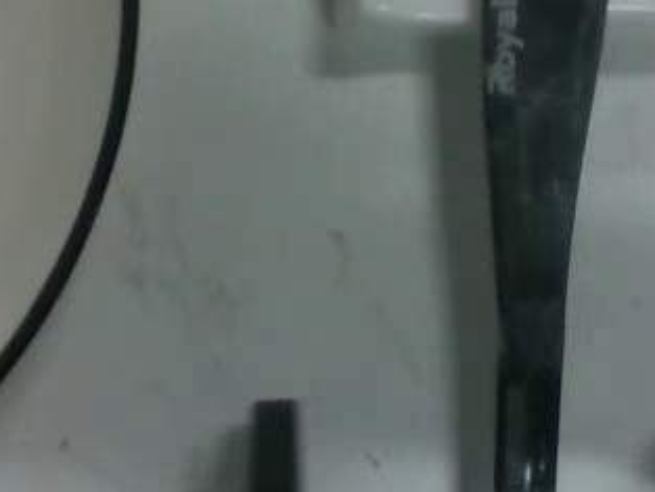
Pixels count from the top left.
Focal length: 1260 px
depth to the knife @ (532, 145): 7.3 in
measured depth of the surface at (74, 281): 7.7 in
distance the surface at (532, 55) to the knife @ (532, 145): 0.5 in
the surface at (3, 472) z distance from camera: 7.7 in
